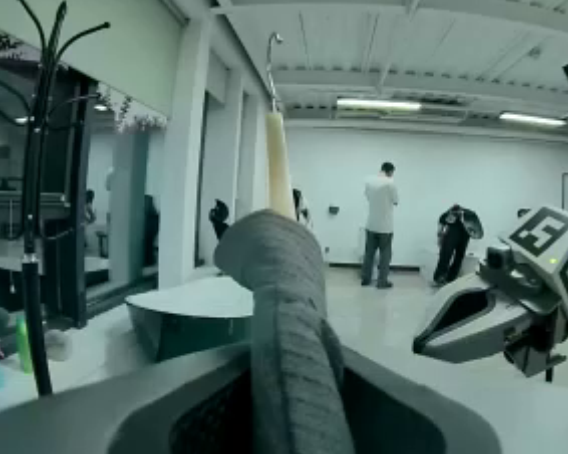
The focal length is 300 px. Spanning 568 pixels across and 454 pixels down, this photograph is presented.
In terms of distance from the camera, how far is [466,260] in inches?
155.23

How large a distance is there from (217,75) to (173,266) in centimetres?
189.7

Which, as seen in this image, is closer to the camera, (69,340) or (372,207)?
(69,340)

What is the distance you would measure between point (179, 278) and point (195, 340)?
82.3 centimetres

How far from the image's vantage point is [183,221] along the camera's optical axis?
2.051 meters

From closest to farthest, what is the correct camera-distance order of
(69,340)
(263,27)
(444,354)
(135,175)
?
(444,354) → (69,340) → (135,175) → (263,27)

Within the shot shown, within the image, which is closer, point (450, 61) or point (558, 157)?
point (450, 61)

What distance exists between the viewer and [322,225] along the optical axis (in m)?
4.818

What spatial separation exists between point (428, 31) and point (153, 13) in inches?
93.44

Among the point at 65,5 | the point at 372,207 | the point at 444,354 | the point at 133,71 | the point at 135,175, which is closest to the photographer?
the point at 444,354

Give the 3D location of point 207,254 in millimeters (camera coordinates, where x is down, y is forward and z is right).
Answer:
(283, 3068, -779)

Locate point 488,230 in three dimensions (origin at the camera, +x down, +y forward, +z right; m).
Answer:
(0.103, 4.371, 3.338)

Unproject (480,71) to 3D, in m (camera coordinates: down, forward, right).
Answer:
(-1.822, 2.911, 2.343)

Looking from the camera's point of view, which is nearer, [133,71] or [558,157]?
[133,71]

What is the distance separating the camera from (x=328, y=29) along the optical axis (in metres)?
2.506

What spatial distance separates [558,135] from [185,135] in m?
5.815

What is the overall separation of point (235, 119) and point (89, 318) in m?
2.243

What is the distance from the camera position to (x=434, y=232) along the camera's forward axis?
4.536 meters

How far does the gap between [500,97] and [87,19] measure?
4.294m

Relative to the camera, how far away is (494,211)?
14.203 feet

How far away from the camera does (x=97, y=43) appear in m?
1.209

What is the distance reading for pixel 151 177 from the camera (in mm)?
2064

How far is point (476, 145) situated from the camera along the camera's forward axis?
4294 millimetres
